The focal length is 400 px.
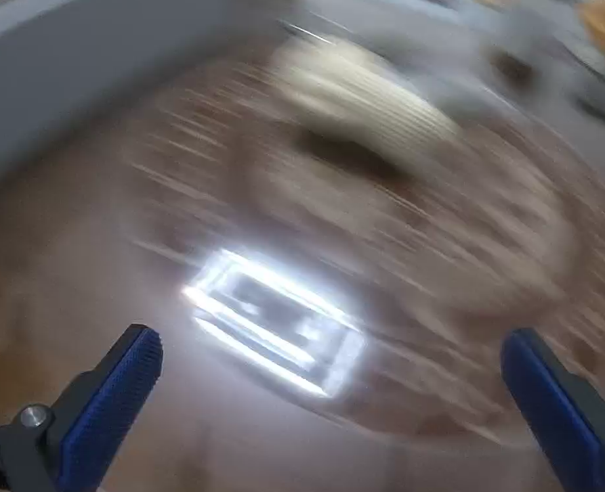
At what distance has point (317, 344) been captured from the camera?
17.5 cm

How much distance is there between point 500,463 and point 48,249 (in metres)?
0.250

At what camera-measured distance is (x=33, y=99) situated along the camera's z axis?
9.62 inches

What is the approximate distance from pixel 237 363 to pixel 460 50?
0.422 metres

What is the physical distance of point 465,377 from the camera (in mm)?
167

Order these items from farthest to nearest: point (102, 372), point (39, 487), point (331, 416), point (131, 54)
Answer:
point (131, 54) > point (331, 416) > point (102, 372) > point (39, 487)

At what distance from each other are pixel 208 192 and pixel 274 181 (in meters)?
0.040

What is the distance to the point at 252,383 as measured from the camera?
0.533 ft

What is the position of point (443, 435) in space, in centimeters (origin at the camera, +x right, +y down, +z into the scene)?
(5.7, 8.0, 15.0)

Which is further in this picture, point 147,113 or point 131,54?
point 131,54

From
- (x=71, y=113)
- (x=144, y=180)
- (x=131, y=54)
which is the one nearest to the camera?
(x=144, y=180)

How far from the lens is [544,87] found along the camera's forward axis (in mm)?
374

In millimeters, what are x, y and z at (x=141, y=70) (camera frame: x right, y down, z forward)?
(-149, -155, 323)

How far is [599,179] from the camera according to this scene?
0.271 metres

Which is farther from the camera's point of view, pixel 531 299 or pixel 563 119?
pixel 563 119

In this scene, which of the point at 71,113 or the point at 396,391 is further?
the point at 71,113

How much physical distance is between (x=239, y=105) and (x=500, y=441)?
27.4 cm

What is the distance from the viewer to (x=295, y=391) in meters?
0.161

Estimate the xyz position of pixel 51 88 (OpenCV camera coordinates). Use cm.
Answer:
(-19.9, -11.8, 25.6)

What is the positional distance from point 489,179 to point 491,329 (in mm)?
119

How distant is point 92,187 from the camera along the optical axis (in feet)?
0.750

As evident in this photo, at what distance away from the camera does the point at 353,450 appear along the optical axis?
14.6 centimetres

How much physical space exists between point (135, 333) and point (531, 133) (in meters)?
0.336
